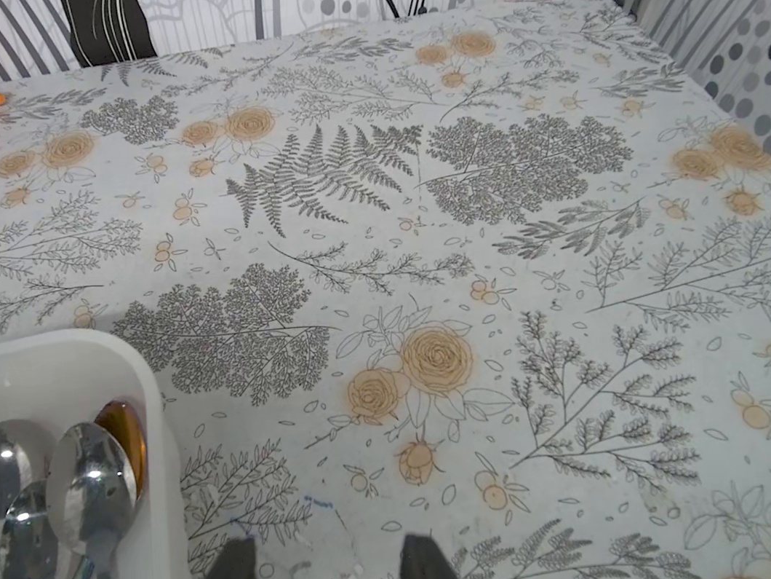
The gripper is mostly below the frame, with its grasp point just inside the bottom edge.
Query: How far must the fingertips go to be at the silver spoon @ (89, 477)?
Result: 16.6 cm
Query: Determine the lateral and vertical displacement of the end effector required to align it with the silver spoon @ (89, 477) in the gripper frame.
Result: left by 10.8 cm; down by 8.2 cm
